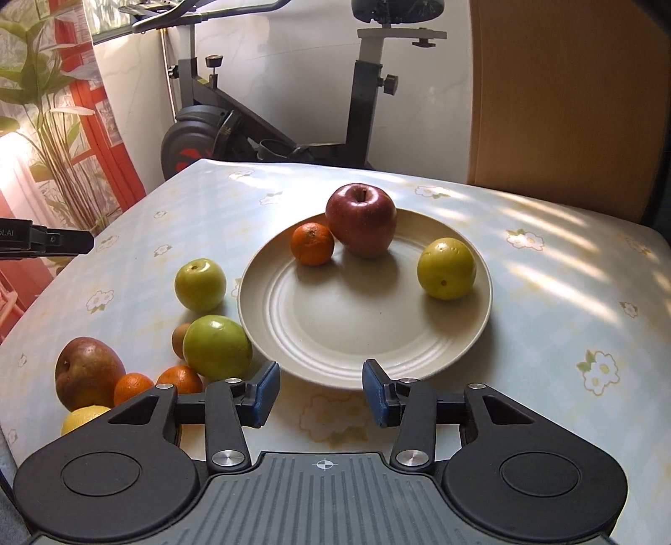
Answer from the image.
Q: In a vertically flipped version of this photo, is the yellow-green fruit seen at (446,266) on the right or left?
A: Right
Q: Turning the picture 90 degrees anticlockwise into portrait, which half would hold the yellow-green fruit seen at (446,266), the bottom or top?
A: Top
